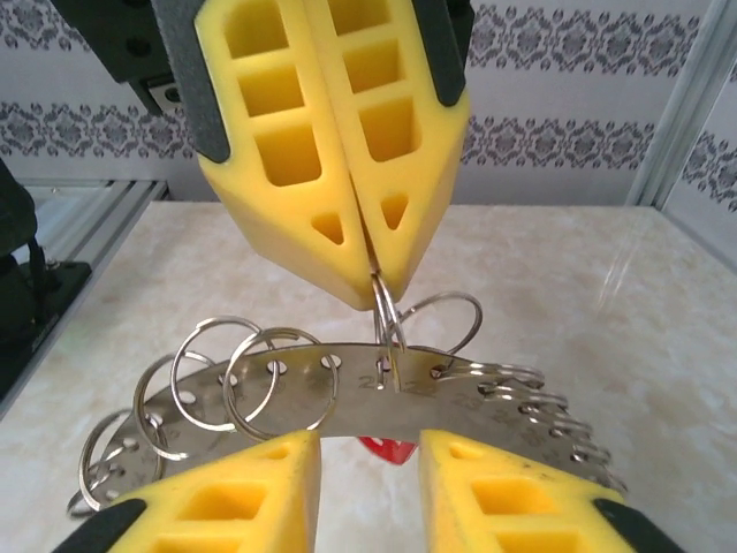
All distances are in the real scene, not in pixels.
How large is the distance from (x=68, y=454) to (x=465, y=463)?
1.069 feet

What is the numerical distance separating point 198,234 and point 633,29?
1.980 feet

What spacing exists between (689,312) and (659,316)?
0.037 meters

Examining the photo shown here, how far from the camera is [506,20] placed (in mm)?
557

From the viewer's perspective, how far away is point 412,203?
0.269 feet

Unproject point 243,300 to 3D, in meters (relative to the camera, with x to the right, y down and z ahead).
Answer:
(-0.122, 0.018, 0.440)

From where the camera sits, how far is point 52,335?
0.388m

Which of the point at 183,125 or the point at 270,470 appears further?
the point at 183,125

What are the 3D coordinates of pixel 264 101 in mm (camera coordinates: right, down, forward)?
(-20, -34, 85)

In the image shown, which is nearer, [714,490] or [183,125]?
[714,490]

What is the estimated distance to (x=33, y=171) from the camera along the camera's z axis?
62.1 centimetres

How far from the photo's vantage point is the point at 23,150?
604 millimetres

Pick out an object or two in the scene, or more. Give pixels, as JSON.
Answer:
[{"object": "curved silver band", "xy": [344, 392]}]

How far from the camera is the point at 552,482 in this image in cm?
6.8

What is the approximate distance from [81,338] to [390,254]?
40.0cm

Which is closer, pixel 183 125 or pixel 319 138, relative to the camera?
pixel 319 138

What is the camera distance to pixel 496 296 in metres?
0.466

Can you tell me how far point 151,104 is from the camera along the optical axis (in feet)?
0.447
